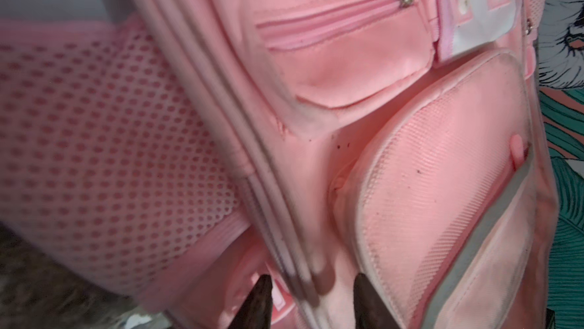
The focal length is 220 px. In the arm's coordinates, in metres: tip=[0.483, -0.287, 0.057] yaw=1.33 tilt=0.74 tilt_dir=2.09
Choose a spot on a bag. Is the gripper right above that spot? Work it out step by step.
Bag: at (357, 80)
Spot straight below the gripper: (308, 287)
Offset right in the picture ≈ 0.011 m
Offset up in the picture ≈ 0.079 m
Picture right, in the arm's axes = (cos(yaw), sin(yaw)) = (cos(1.33), sin(1.33)) = (0.238, 0.971)
Picture up, in the arm's axes = (-sin(yaw), cos(yaw)) = (-0.971, 0.238)
Move = offset right * picture right + offset up * picture up = 0.011 * (0.238, 0.971) + 0.079 * (-0.971, 0.238) = (-0.074, 0.029) m
New position = tip + move = (0.483, -0.287) + (-0.074, 0.029) = (0.409, -0.258) m
Distance to move = sqrt((-0.074)^2 + 0.029^2) = 0.079 m
Lined up (within 0.02 m)? 0.079 >= 0.02, so no
